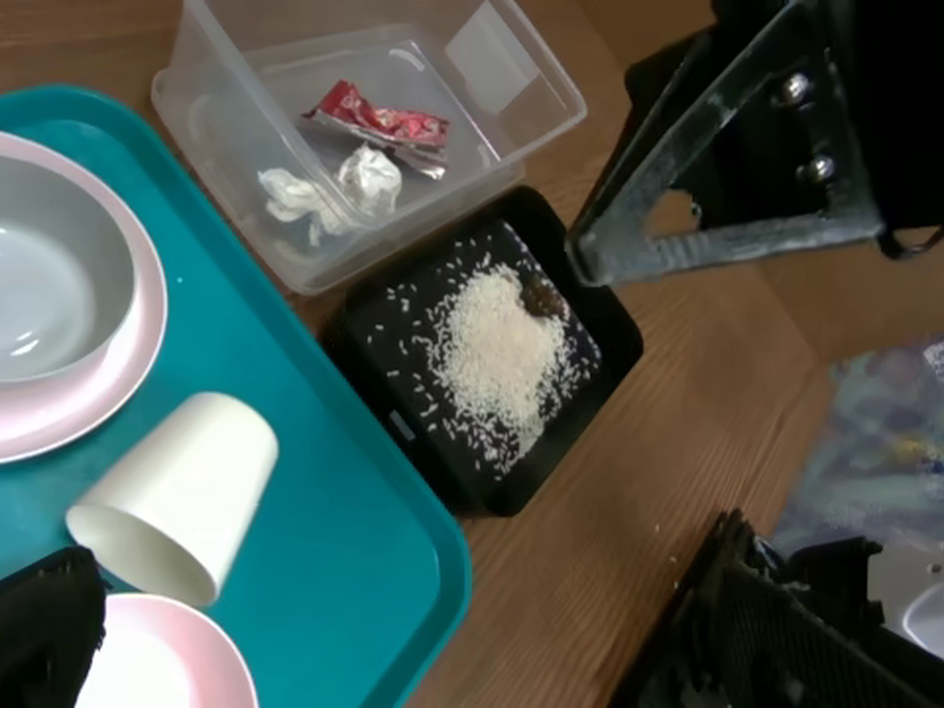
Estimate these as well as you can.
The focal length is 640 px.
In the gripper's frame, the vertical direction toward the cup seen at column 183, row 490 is down.
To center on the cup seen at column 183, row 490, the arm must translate left.
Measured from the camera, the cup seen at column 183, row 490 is 10.8 in away.
